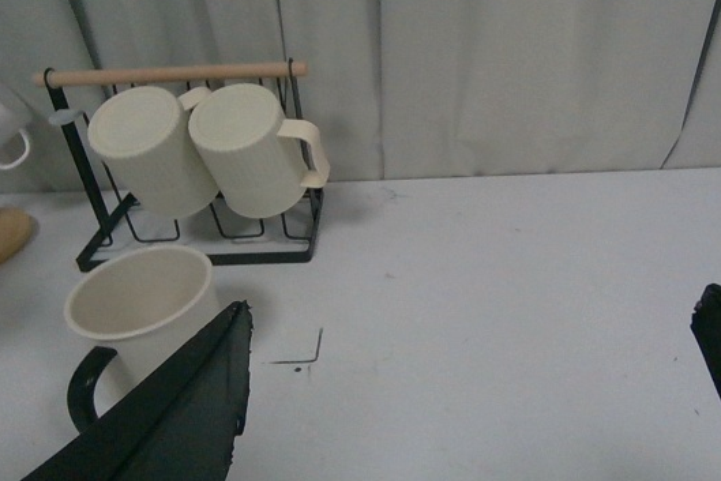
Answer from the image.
- camera depth of the cup located at (139, 304) (meters): 0.410
- hand lateral shift for the cup located at (139, 304) (meters; count right as positive): -0.212
- Tool tip up/down in camera frame to the cup located at (139, 304): down
